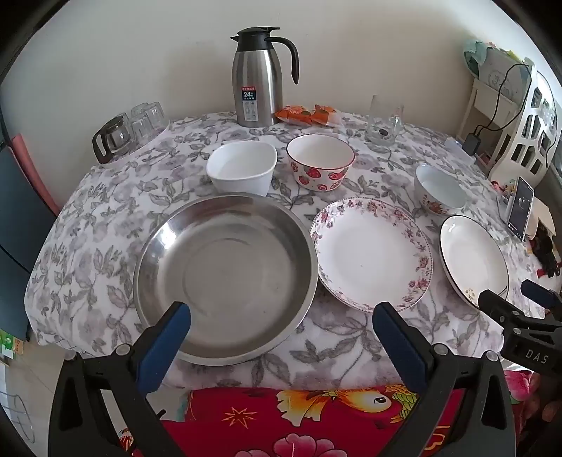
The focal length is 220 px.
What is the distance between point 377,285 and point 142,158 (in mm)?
605

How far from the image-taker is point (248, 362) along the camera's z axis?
20.6cm

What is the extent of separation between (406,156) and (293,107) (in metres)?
0.309

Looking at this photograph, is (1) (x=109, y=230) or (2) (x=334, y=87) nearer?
(1) (x=109, y=230)

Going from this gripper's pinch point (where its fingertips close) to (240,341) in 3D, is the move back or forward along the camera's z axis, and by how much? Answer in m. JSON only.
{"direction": "forward", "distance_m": 0.092}

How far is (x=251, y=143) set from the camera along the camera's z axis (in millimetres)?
345

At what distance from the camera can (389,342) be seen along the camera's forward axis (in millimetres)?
83

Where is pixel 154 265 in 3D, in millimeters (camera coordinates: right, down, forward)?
(-176, 34, 264)

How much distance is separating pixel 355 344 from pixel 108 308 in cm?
34.5

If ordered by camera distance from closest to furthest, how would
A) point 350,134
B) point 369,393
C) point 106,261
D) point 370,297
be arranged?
point 369,393, point 370,297, point 106,261, point 350,134

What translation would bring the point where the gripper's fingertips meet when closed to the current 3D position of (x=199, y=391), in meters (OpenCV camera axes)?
(-0.075, 0.104, 0.025)

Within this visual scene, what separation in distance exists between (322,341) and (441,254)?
210 millimetres

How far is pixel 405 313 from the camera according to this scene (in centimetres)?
23.2

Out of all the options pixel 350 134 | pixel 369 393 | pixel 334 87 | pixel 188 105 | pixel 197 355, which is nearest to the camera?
pixel 369 393

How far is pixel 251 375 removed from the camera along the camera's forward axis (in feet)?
0.650

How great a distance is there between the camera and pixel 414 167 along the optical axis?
0.402 meters

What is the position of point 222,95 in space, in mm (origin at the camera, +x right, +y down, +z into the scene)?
(-185, -466, 554)

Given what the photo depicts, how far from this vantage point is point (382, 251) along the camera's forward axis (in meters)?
0.282

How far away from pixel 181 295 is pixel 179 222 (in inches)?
4.29

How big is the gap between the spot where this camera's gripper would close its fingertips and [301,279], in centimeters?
12.3

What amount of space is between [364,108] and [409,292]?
2.001 feet

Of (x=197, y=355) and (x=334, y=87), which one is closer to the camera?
(x=197, y=355)

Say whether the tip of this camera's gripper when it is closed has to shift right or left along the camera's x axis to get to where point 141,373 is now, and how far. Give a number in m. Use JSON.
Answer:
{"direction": "left", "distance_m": 0.049}

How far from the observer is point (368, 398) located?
0.414ft

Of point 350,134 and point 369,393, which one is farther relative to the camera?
point 350,134

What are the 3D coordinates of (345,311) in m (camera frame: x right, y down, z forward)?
(0.078, 0.083, 0.240)

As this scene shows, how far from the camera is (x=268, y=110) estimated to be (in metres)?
0.468
